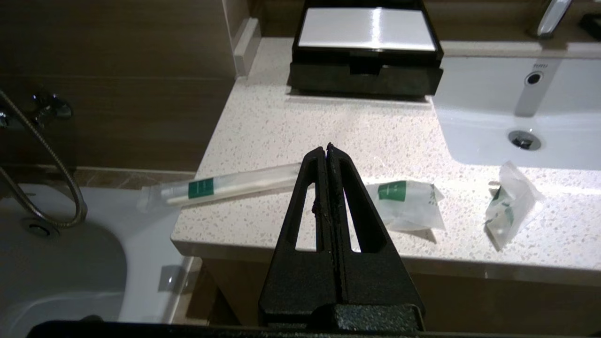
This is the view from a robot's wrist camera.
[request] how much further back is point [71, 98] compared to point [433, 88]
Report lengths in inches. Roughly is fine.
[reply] ~6 in
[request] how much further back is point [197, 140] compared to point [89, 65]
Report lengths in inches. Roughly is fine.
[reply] ~5 in
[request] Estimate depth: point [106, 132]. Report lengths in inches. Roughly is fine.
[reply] ~25 in
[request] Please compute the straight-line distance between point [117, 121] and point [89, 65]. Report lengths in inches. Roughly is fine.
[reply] ~5 in
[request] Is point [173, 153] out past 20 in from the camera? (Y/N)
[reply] Y
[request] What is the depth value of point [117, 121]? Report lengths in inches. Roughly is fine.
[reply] ~24 in
